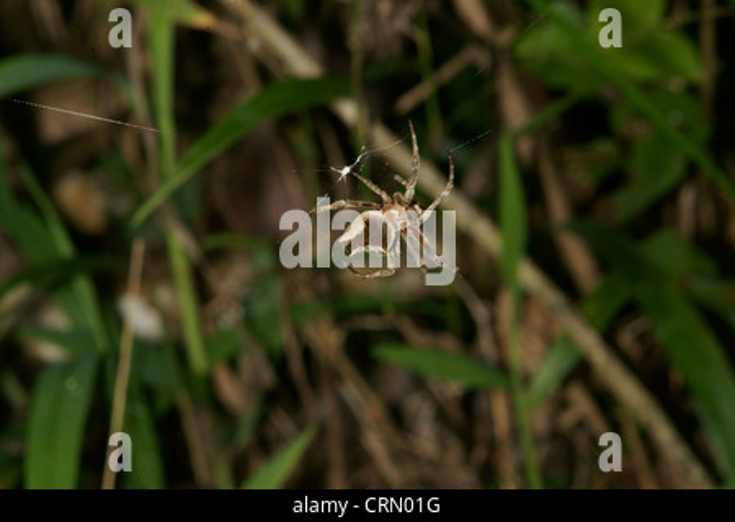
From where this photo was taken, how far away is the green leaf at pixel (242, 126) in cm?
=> Depth: 21.0 centimeters.
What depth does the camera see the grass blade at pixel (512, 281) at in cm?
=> Around 23.4 centimeters.
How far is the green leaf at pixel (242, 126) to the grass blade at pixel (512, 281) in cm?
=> Best guess: 6.3 centimeters.
